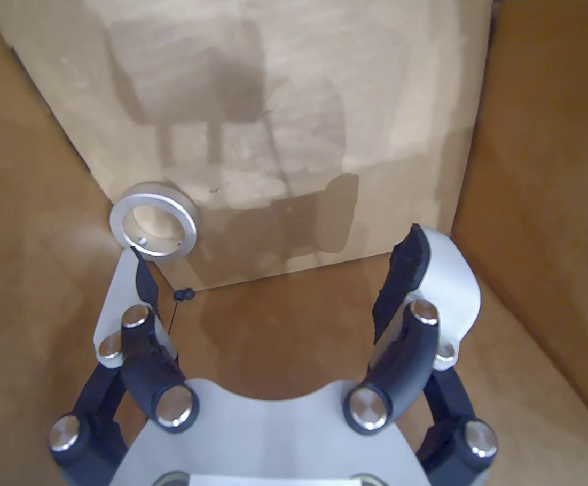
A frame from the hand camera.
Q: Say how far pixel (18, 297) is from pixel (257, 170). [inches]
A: 4.5
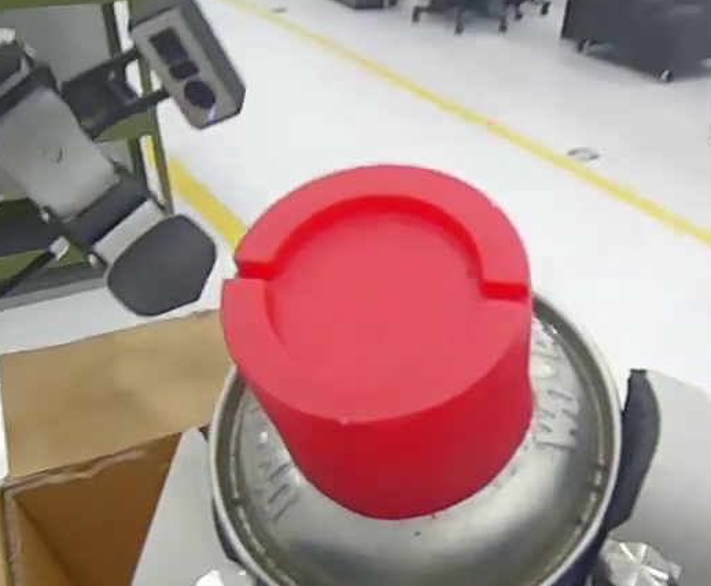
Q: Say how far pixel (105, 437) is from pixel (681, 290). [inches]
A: 82.1
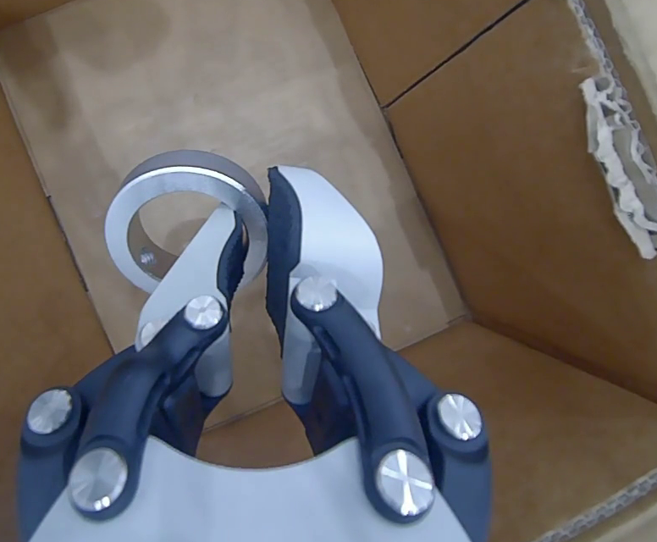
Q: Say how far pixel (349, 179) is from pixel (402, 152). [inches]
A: 1.5
